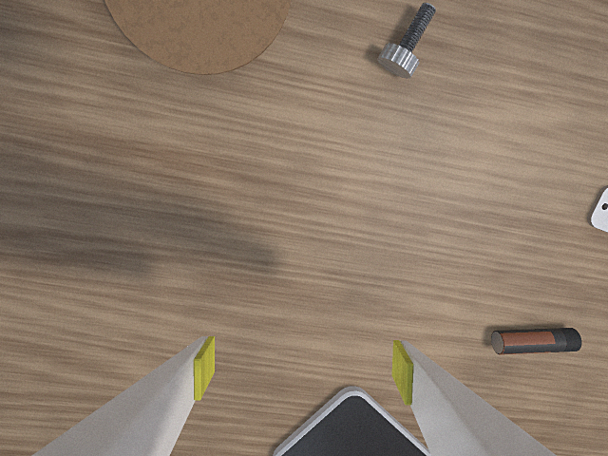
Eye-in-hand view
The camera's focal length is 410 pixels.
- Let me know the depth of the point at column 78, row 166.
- 20.8cm
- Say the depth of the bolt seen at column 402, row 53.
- 19.3cm
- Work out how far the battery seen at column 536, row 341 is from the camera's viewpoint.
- 24.4cm
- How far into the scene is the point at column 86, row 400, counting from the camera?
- 23.8cm
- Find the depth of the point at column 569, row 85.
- 22.4cm
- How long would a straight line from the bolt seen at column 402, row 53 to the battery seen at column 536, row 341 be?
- 18.3cm
